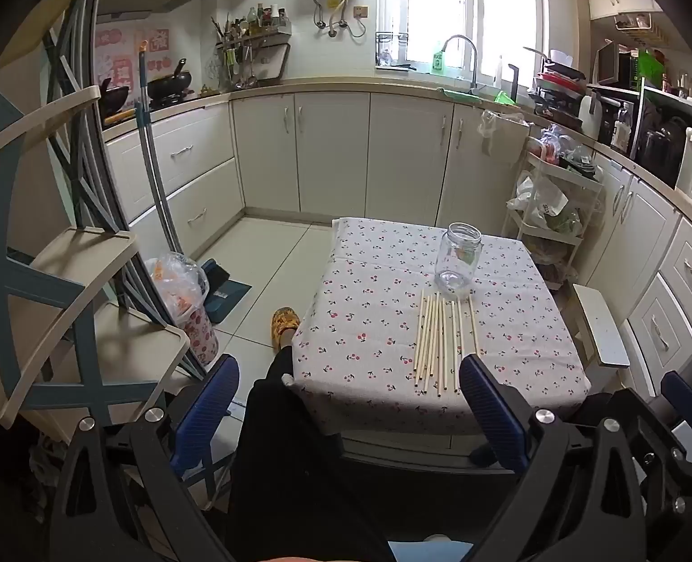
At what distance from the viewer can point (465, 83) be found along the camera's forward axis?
1.23m

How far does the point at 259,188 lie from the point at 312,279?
0.70 m

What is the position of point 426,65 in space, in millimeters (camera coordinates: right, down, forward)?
(499, -1351, 1295)

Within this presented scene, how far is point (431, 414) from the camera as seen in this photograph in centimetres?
34.6

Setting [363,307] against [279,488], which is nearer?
[279,488]

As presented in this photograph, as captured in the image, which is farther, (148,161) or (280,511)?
(148,161)

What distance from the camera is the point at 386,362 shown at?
0.40 meters

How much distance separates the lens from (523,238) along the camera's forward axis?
1075 millimetres

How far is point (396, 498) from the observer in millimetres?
545

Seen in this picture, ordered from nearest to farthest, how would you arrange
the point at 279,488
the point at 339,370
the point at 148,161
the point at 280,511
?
the point at 280,511 < the point at 279,488 < the point at 339,370 < the point at 148,161

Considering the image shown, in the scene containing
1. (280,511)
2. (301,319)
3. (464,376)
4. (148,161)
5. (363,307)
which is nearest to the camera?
(464,376)

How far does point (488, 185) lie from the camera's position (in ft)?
3.70

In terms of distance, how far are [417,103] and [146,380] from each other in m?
1.29

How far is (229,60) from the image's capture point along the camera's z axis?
1272 millimetres

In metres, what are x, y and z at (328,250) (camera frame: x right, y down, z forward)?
(-0.091, -0.155, 1.390)

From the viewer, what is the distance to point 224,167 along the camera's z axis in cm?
130.9

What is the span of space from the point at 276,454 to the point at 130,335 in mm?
280

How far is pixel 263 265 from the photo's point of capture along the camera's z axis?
4.230 feet

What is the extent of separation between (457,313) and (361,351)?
0.20 meters

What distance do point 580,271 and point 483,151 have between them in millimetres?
741

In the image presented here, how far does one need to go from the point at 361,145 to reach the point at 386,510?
140.4cm

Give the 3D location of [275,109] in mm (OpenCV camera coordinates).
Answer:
(-354, -858, 1161)

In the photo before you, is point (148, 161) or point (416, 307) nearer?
point (416, 307)
